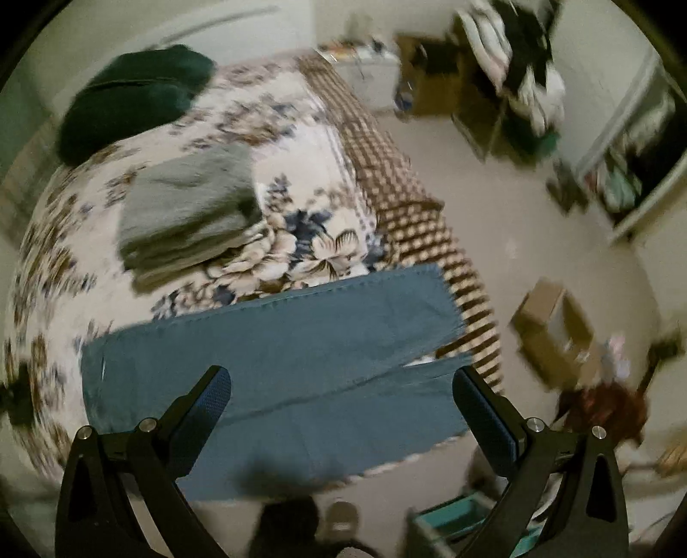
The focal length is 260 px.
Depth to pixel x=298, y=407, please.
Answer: Roughly 0.338 meters from the viewpoint.
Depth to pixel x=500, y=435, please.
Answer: Roughly 0.071 meters from the viewpoint.
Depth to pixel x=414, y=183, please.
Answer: Roughly 0.476 meters from the viewpoint.
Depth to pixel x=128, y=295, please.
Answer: Roughly 0.385 meters from the viewpoint.
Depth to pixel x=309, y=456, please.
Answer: Roughly 0.316 meters from the viewpoint.
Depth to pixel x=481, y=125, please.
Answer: Roughly 1.392 meters from the viewpoint.
